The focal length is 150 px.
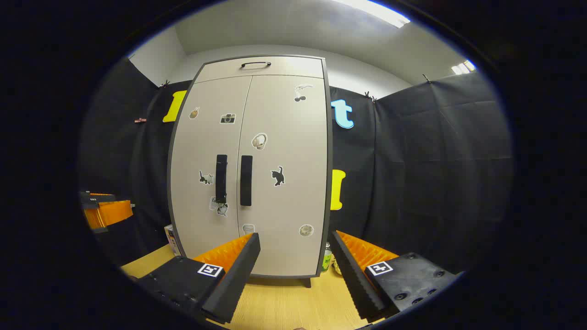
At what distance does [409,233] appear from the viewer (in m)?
0.661

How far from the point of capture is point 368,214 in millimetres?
1006

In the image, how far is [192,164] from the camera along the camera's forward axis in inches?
14.71

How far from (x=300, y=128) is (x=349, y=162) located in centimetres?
70.2

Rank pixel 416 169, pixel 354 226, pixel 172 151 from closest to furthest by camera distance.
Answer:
pixel 172 151 → pixel 416 169 → pixel 354 226

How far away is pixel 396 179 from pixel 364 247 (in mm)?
993

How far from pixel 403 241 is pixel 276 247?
35.79 inches

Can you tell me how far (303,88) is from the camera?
0.412m

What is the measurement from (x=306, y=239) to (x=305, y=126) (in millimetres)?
376

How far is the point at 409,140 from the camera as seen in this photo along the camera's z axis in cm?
76.4

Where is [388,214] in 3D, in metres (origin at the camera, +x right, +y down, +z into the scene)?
(0.676, 0.373, 0.859)

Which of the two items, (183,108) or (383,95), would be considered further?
(383,95)

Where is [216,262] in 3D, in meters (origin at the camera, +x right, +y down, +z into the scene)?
(-0.059, 0.080, 0.077)

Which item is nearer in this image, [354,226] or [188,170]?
[188,170]

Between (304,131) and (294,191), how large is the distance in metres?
0.192

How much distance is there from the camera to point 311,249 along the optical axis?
1.292ft

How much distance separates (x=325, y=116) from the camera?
41.2 cm

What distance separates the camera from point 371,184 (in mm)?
1016

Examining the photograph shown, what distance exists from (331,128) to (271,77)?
0.944 feet

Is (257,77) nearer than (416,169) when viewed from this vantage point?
Yes

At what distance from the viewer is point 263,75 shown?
1.332 feet

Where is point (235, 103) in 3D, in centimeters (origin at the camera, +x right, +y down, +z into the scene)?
(-18.6, -23.2, 39.4)

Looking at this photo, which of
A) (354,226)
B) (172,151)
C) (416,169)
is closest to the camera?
(172,151)
